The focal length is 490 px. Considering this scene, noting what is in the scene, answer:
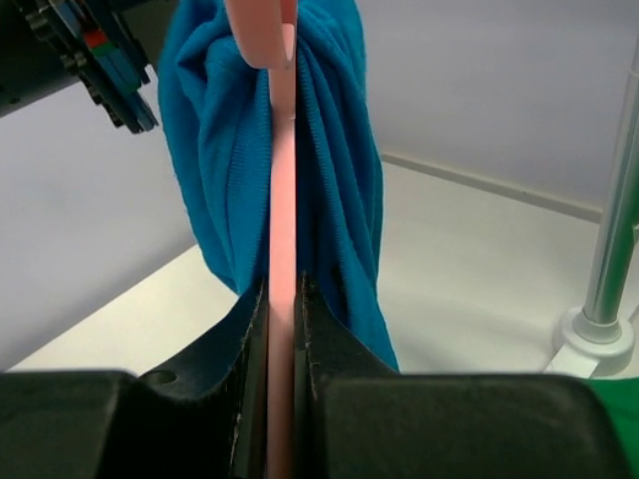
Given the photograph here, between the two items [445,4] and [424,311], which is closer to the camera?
[424,311]

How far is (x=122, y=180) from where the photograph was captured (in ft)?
2.078

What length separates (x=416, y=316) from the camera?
1.663 ft

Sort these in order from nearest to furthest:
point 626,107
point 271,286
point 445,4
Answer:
point 271,286 < point 626,107 < point 445,4

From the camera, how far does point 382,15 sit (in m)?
0.669

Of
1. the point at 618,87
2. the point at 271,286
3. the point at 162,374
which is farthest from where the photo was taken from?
the point at 618,87

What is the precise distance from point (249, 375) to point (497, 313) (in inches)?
17.68

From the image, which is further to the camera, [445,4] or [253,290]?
[445,4]

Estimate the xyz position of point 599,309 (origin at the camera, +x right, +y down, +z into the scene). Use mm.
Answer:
(220, 55, 388)

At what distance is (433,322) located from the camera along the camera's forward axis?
49.6 cm

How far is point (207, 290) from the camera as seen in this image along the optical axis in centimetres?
62.8

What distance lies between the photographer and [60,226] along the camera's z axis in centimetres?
60.1

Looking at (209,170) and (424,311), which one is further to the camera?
(424,311)

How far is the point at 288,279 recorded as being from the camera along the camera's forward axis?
4.76 inches

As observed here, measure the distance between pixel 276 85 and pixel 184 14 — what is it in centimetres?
3.7

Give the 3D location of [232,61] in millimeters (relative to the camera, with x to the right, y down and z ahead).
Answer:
(-22, -46, 122)

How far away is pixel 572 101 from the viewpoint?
54.4 cm

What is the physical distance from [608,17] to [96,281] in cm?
67.7

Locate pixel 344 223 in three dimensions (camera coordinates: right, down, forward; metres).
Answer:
(0.007, -0.005, 0.145)

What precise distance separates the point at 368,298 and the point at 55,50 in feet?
0.441

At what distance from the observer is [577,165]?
58.3 centimetres

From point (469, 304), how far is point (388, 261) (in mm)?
116

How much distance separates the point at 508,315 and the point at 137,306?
0.452 m
